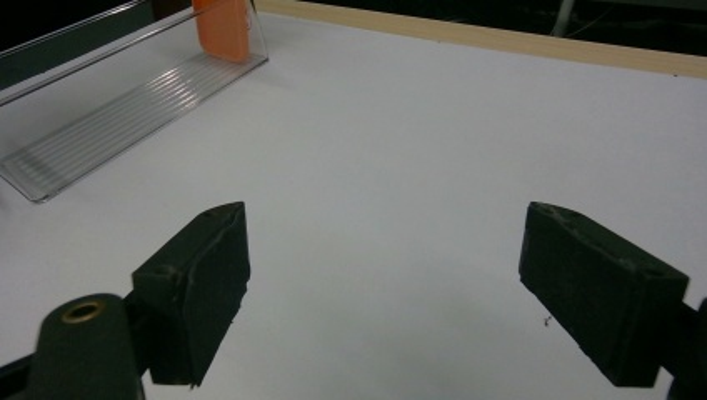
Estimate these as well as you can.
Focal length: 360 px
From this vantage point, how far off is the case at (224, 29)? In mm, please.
Somewhere near 378 mm.
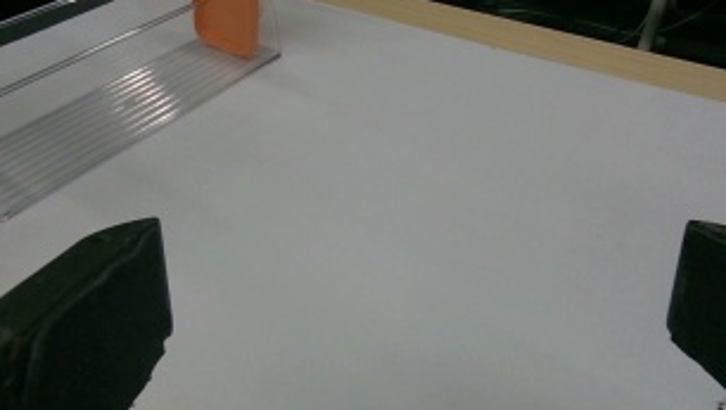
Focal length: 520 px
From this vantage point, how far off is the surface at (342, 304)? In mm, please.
Somewhere near 256 mm.
